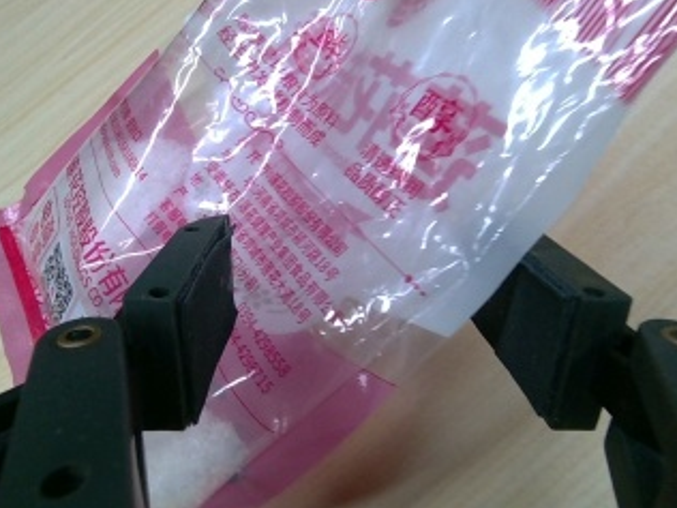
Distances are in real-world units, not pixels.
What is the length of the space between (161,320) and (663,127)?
0.492ft

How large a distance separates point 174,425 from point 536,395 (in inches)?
2.28

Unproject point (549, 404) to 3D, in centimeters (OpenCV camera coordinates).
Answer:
(3.2, 2.3, 7.2)

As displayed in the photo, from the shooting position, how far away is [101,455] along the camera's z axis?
47mm

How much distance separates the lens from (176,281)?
0.074 metres

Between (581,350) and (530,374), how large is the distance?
0.035ft

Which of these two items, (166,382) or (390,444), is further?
(390,444)

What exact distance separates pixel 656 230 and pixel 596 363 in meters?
0.081

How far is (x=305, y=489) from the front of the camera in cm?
12.4

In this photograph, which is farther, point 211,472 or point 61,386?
point 211,472

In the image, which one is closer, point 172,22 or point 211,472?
point 211,472

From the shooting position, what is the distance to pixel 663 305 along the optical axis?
0.397 feet

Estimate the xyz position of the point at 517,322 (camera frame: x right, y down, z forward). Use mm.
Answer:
(31, 12, 83)

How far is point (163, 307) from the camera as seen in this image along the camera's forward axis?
68mm

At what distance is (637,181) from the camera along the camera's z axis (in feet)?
0.445

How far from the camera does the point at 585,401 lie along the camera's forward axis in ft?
0.234

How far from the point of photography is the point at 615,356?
0.066 meters

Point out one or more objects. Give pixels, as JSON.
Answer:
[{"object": "bag", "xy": [375, 176]}]
